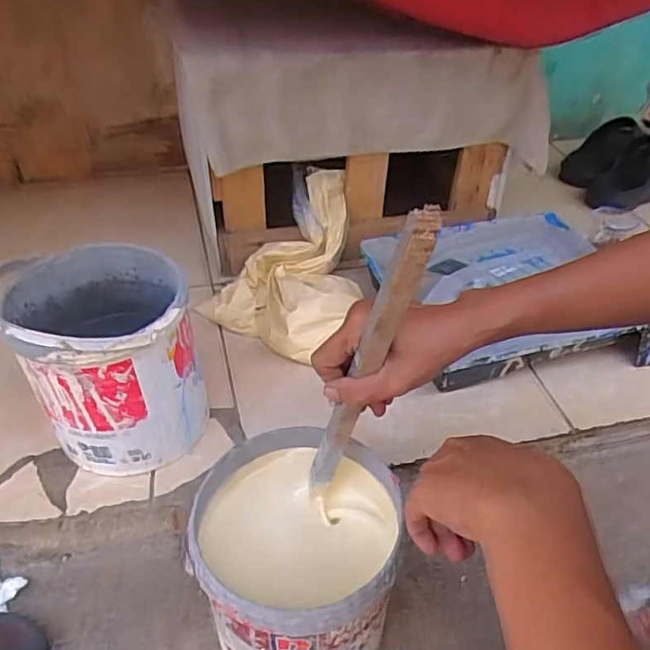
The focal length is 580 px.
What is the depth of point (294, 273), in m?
0.76
